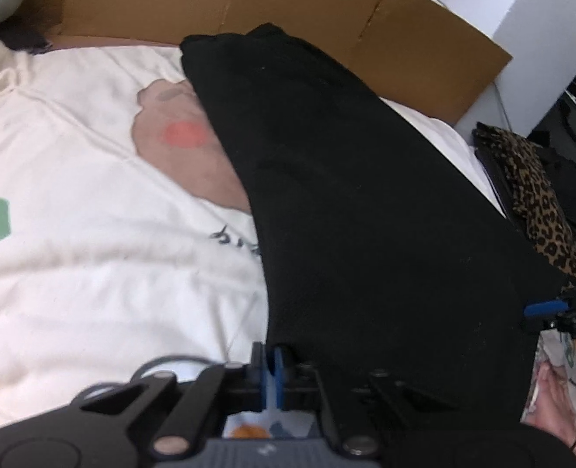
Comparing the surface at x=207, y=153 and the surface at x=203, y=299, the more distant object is the surface at x=207, y=153.
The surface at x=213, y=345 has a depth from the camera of 17.3 cm.
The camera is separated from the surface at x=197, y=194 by 23.8 cm.
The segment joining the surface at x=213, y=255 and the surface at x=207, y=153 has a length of 10.5 cm.
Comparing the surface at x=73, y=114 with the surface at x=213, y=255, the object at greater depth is the surface at x=73, y=114.
